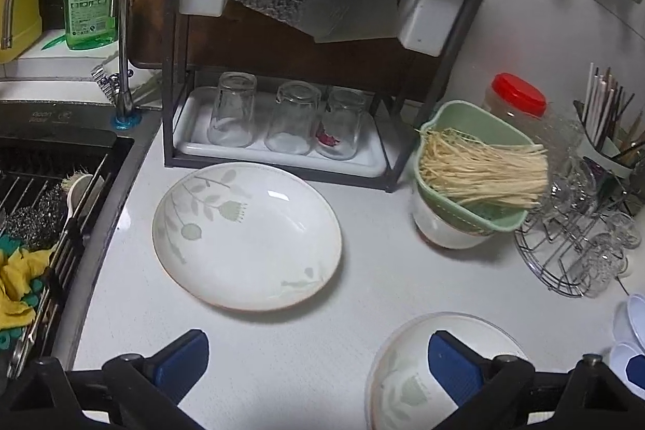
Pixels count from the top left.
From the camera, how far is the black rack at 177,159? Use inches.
~17.1 in
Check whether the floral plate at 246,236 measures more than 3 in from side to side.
Yes
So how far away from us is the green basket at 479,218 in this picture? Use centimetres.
~37.6 cm
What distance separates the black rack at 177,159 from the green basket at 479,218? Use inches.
~13.6 in
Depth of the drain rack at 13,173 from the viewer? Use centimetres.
~45.9 cm
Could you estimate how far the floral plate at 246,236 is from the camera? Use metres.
~0.400 m
